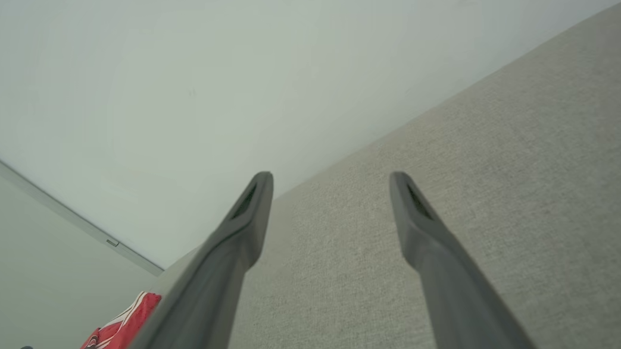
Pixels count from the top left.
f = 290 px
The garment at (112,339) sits 20 in from the camera.
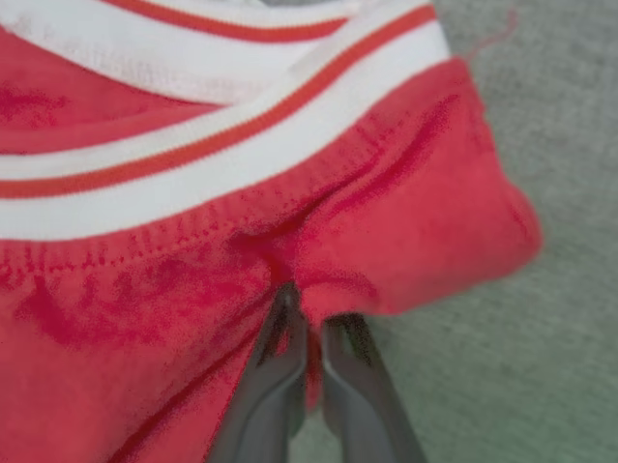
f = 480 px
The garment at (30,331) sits 4 in from the camera.
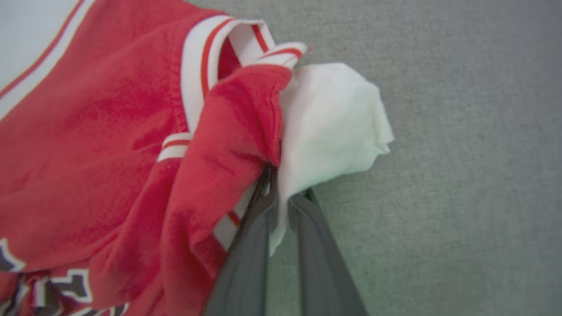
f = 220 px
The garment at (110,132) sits 4 in from the camera.
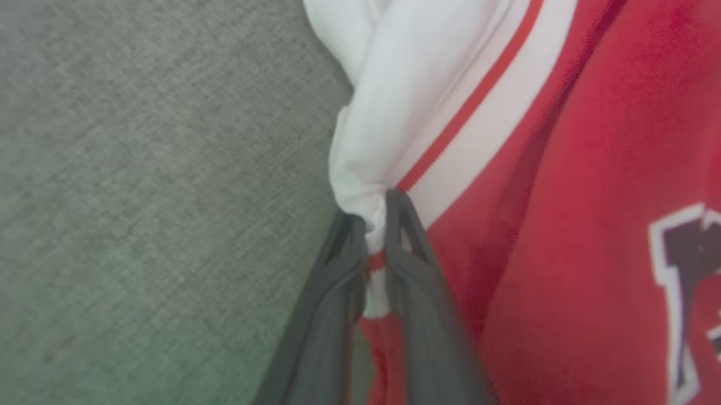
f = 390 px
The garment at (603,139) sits 3 in from the camera.
